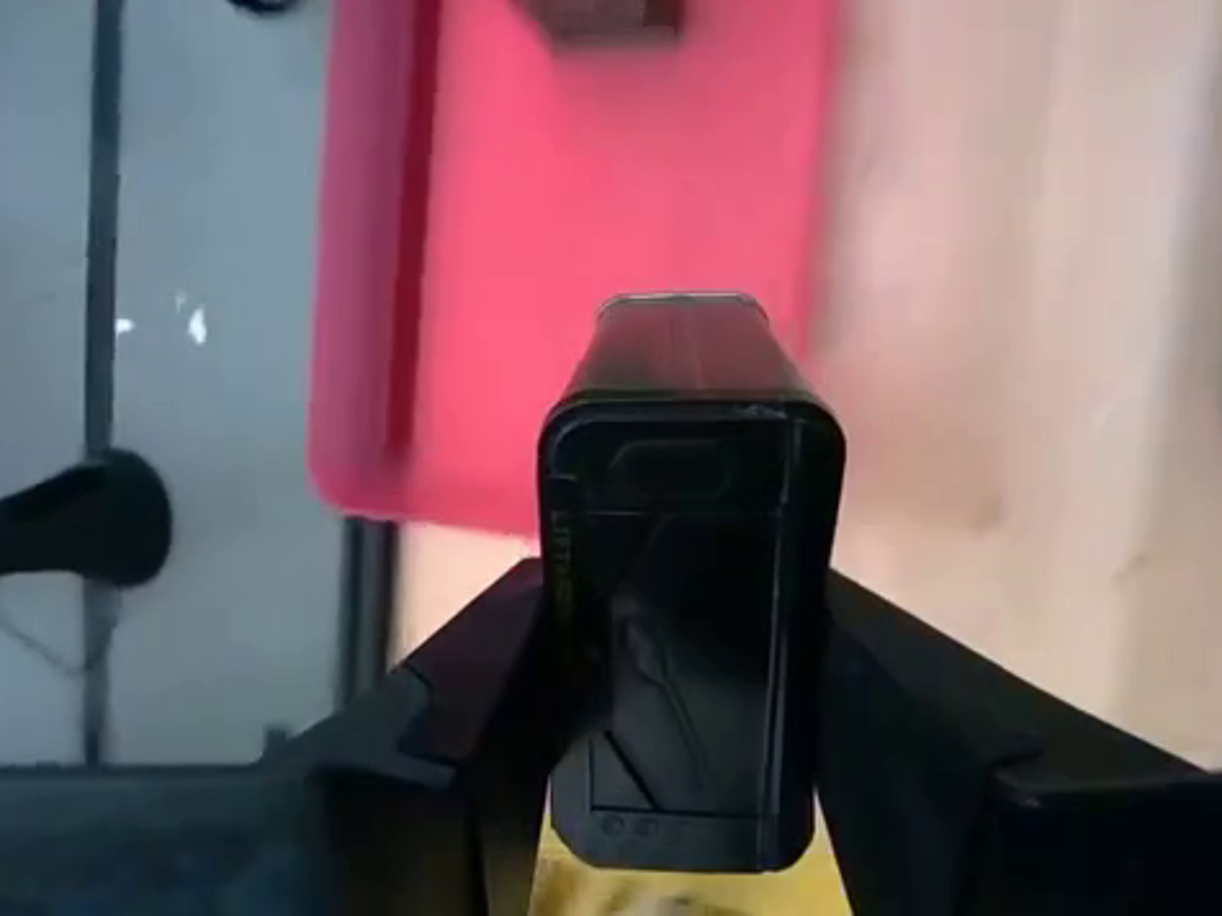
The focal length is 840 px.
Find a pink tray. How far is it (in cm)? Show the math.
Location: (554, 178)
Edge pixels: (321, 243), (812, 268)
Size in pixels = √((812 − 321)² + (268 − 243)²) = 492 px
True size ≈ 19.2 cm
Distance from the camera = focal length × true size / size in pixels = 840 × 19.2 / 492 = 32.8 cm
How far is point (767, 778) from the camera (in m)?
0.089
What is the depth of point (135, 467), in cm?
152.0
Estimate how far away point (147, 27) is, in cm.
146.3
